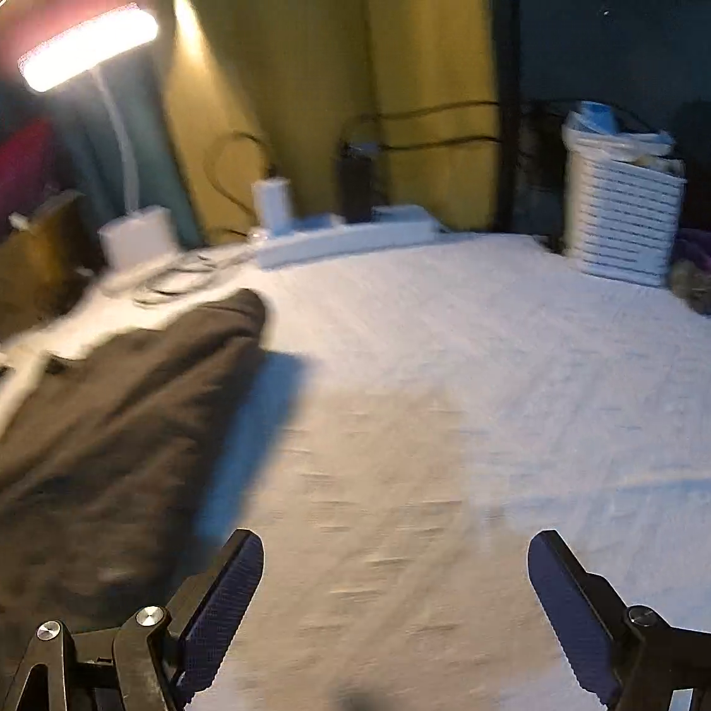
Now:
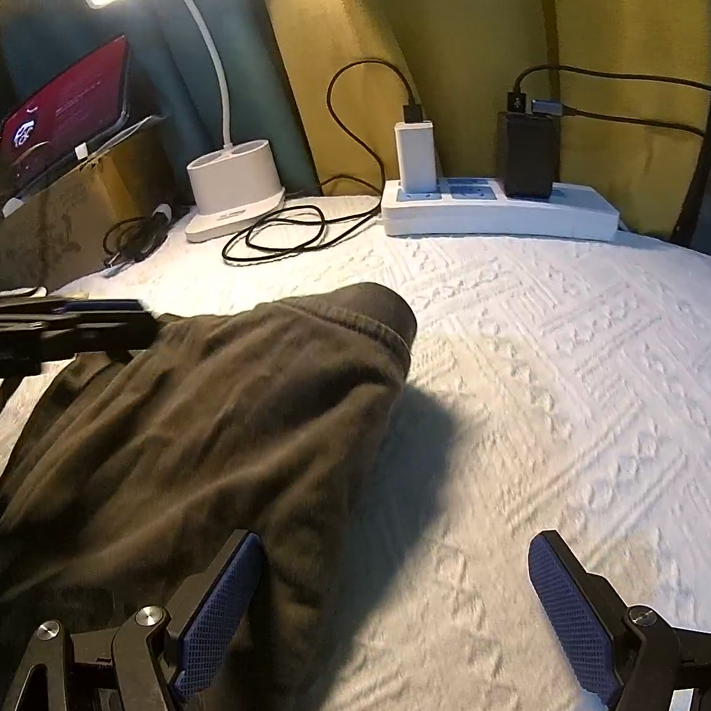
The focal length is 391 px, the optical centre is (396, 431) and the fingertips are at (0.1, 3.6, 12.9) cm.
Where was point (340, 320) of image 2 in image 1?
[221, 307]
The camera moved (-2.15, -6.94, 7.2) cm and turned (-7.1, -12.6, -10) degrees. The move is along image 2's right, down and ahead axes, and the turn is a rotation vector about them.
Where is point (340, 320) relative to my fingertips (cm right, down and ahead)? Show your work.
Same point in image 1: (221, 307)
Lens distortion: too large to triangulate
Estimated depth ~ 13.5 cm
Right of the camera ~ -2.0 cm
Down from the camera ~ -4.0 cm
Offset = (right, down, depth) - fingertips = (-2.0, -4.0, 13.5) - (0.1, 3.6, 12.9) = (-2.1, -7.6, 0.6) cm
Is that point where the fingertips would close? no
